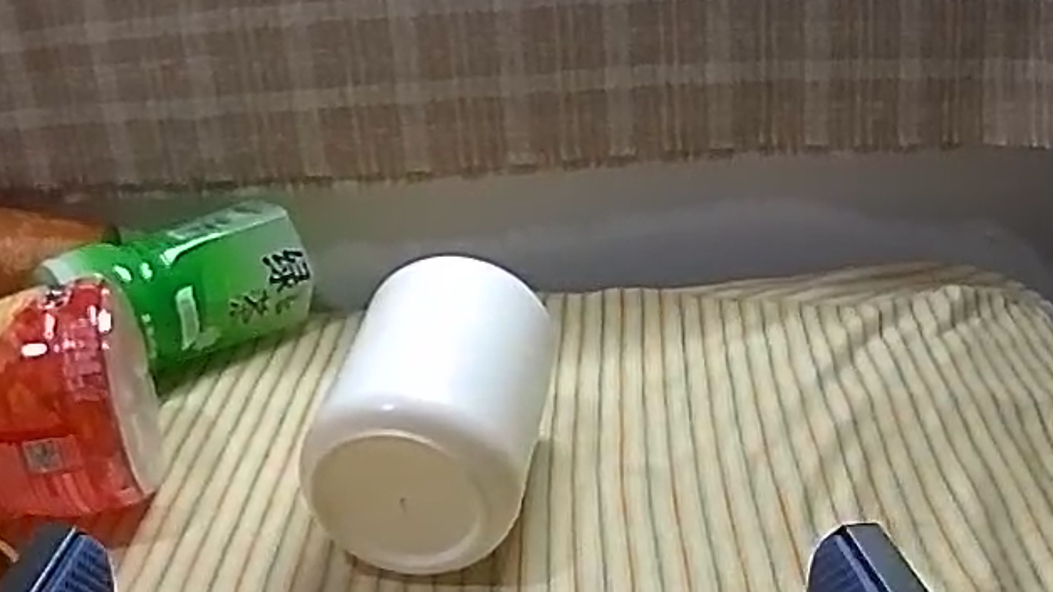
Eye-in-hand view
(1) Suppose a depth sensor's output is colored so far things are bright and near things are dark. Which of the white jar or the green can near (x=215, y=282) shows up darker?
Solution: the white jar
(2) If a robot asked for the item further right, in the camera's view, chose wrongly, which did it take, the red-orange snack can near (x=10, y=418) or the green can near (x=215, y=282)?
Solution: the red-orange snack can
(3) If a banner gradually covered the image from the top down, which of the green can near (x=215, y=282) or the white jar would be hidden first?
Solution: the green can
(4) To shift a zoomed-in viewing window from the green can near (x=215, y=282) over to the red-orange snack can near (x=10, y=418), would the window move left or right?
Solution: left
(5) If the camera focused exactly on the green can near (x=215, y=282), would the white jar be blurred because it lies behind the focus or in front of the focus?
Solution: in front of the focus
